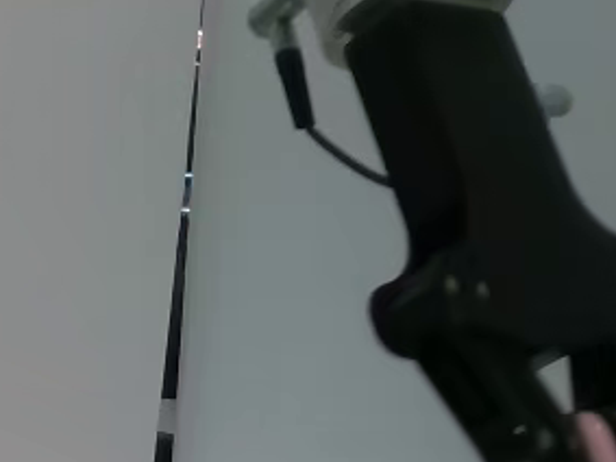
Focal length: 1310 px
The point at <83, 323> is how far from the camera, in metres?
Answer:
Close to 0.931 metres.
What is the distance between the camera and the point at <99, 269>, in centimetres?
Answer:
Its depth is about 93.8 centimetres.
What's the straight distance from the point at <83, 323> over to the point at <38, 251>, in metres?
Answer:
They're about 0.062 metres apart.
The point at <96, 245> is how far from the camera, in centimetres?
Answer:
Somewhere near 93.6 centimetres.
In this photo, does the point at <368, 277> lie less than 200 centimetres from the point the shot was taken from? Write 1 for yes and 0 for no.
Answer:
1
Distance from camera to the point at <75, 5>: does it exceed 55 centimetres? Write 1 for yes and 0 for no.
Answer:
1
